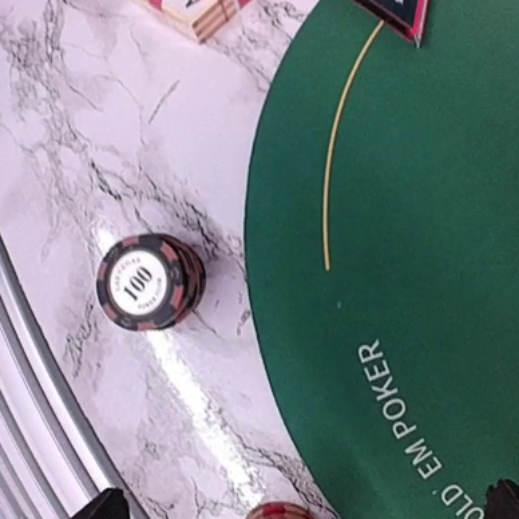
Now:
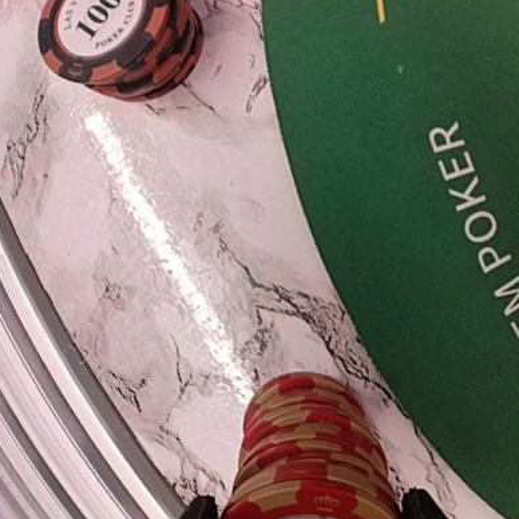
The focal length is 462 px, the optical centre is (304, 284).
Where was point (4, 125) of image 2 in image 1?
[63, 322]
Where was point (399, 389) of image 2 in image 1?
[342, 513]
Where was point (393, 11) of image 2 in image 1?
[335, 262]
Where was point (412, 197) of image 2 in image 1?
[346, 392]
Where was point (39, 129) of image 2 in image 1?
[91, 330]
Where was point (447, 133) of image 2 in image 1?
[370, 348]
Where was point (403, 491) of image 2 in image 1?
out of view
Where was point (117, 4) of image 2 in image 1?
[149, 279]
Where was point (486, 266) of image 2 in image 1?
[398, 434]
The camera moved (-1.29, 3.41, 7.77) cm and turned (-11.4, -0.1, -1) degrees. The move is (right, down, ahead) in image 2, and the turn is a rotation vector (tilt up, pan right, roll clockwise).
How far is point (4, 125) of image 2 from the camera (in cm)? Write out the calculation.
In image 1: (63, 322)
Lens distortion: too large to triangulate
Depth by eye ≈ 14.1 cm
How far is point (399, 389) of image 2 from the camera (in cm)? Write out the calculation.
In image 1: (342, 513)
Lens distortion: too large to triangulate
Depth by eye ≈ 14.1 cm
